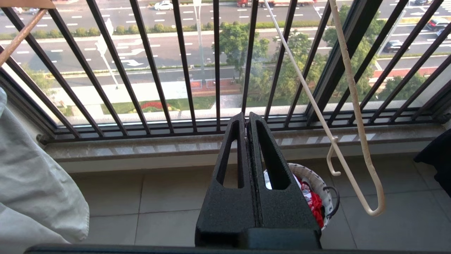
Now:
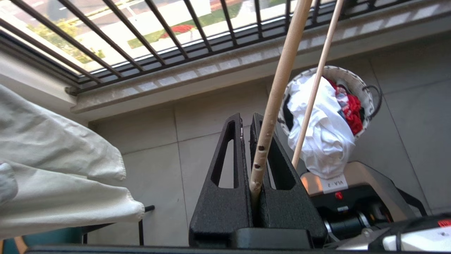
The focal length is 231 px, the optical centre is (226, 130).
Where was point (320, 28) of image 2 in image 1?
[290, 132]
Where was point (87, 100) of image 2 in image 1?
[56, 151]
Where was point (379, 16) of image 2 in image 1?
[335, 133]
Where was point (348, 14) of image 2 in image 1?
[312, 126]
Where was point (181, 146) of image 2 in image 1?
[141, 219]
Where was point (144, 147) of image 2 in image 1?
[99, 213]
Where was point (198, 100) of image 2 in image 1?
[171, 173]
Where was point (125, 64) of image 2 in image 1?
[112, 125]
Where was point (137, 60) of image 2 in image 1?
[125, 124]
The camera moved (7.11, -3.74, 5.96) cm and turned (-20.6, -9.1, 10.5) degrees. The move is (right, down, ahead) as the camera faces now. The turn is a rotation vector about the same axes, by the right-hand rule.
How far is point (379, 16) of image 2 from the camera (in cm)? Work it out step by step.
Match in image 1: (335, 133)
Lens distortion: small
Without the rotation = (335, 133) rotated by (20.6, 9.1, -10.5) degrees = (386, 14)
Parallax in x = 386 - 379 = 7 px, too small to triangulate
Depth by eye ≈ 112.3 cm
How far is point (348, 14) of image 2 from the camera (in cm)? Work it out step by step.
Match in image 1: (312, 126)
Lens distortion: small
Without the rotation = (312, 126) rotated by (20.6, 9.1, -10.5) degrees = (356, 12)
Parallax in x = 356 - 348 = 8 px, too small to triangulate
Depth by eye ≈ 109.6 cm
